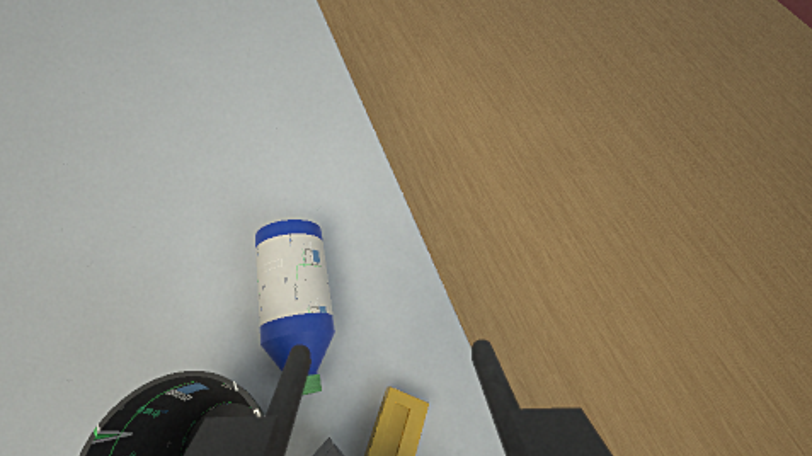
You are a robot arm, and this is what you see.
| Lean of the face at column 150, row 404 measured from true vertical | 5° |
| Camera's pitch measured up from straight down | 28° |
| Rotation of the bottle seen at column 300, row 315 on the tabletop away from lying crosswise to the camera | 77° |
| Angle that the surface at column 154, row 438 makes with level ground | 84° |
